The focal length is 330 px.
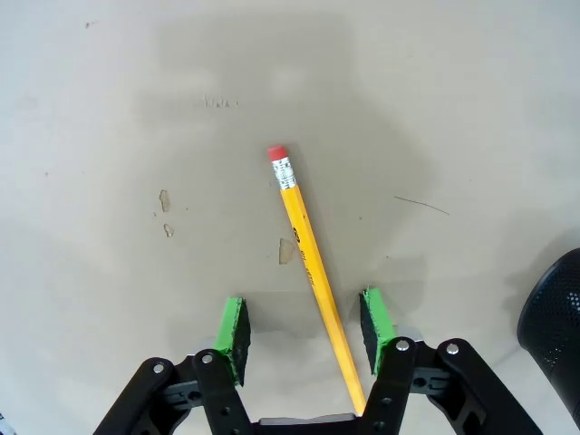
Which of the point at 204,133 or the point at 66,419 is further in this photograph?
the point at 66,419

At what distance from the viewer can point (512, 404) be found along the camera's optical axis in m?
0.08

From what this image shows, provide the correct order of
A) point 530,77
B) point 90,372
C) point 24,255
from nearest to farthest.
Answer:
point 530,77
point 24,255
point 90,372

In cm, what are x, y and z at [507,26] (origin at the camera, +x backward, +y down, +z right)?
(-10.1, -9.1, 9.3)

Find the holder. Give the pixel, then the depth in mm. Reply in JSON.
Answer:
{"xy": [553, 317], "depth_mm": 134}

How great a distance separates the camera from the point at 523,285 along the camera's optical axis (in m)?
0.15

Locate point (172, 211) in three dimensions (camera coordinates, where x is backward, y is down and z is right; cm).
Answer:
(-13.7, -1.0, -5.5)

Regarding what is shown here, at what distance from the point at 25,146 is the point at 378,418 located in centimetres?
19.5

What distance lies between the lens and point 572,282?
0.13 meters

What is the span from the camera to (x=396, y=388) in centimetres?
8.7

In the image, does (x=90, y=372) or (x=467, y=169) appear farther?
(x=90, y=372)

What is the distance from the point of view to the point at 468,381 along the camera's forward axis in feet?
0.28

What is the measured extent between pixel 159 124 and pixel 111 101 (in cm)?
2.6

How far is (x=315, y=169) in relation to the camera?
5.10 inches

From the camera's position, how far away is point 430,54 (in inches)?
4.32

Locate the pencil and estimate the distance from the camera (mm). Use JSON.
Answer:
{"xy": [308, 263], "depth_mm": 138}

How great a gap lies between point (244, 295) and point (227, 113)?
0.08 meters

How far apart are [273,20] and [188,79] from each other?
4.1cm

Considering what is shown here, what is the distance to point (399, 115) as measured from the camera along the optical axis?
12.0 centimetres
